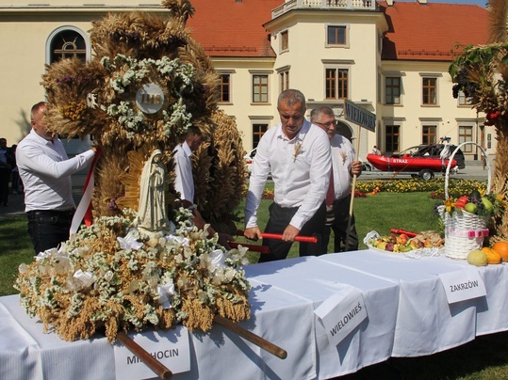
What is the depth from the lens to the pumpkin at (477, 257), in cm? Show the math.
Edges: (466, 258), (487, 258)
True span parallel to the image plane ≈ 13.8 cm
Span in pixels = 487 − 466 = 21 px
Focal length ≈ 550 px
Depth = focal length × true span / span in pixels = 550 × 13.8 / 21 = 361.4 cm
